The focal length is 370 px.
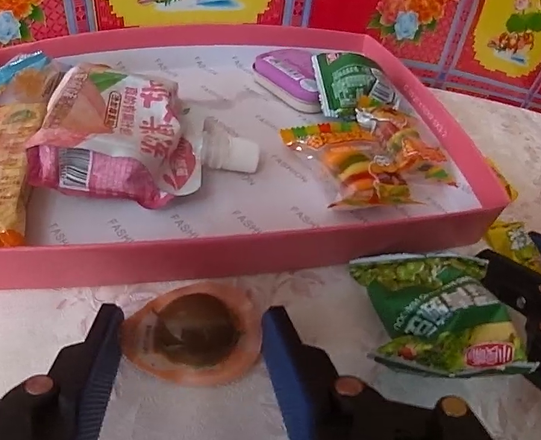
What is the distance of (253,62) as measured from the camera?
0.243 metres

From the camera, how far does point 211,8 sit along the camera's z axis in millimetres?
214

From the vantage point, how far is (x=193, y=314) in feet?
0.382

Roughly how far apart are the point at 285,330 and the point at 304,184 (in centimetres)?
8.9

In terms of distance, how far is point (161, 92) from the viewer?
158 millimetres

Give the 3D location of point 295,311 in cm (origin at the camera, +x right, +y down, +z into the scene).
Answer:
(1.0, 3.4, 13.6)

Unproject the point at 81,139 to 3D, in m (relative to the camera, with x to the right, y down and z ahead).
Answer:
(-0.068, -0.030, 0.120)

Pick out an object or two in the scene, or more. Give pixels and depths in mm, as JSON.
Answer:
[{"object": "pink tray", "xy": [97, 262], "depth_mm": 111}, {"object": "green pack", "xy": [356, 79], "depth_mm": 189}, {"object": "green snack bag", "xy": [446, 314], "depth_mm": 103}, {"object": "round brown jelly cup", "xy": [190, 336], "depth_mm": 114}, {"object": "purple tin", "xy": [282, 73], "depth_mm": 214}, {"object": "pink spouted pouch", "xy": [115, 133], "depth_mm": 132}]

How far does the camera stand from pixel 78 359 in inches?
3.11

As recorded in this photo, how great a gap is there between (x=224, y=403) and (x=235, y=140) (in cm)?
11.2

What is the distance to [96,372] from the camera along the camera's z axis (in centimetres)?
7.8

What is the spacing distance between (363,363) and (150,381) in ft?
0.249

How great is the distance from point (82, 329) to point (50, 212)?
59mm

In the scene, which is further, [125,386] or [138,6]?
[138,6]

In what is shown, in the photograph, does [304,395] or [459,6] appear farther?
[459,6]

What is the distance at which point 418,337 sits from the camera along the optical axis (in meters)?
0.108

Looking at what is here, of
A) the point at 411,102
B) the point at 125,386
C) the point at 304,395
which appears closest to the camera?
the point at 304,395

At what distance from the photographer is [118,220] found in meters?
0.146
